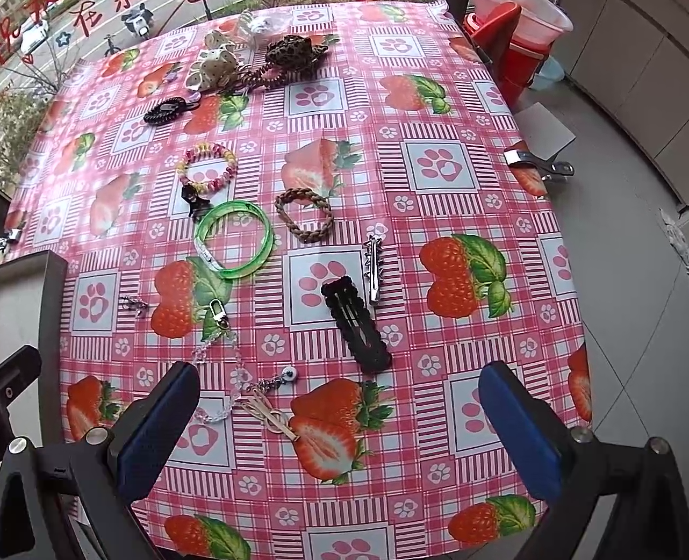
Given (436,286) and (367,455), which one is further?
(436,286)

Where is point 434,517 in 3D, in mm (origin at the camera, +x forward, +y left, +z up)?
(218, -76, -200)

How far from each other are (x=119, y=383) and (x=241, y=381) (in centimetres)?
13.3

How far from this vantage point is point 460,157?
32.8 cm

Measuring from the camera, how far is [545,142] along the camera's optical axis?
31.52 inches

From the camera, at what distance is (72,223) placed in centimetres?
31.4

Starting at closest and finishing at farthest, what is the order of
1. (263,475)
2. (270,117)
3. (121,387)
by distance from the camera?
(263,475) < (121,387) < (270,117)

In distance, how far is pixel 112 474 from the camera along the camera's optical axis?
54 millimetres

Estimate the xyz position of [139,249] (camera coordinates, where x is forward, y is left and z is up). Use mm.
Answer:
(299, 216, 31)

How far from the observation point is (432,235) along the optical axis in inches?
11.77

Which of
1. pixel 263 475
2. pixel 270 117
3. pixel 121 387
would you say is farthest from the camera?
pixel 270 117

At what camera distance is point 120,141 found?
355 mm

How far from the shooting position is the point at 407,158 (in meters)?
0.33

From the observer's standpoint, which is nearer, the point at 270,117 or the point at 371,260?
the point at 371,260

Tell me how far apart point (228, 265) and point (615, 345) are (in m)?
1.16

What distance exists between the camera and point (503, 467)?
0.23m

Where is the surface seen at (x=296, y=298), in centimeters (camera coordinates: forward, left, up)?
(28.1, 4.1, -1.6)

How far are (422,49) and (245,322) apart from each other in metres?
0.45

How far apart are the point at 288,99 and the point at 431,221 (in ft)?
0.77

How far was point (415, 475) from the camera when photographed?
0.23 metres

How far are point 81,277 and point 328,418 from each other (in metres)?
0.31

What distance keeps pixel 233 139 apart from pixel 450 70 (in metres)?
0.32
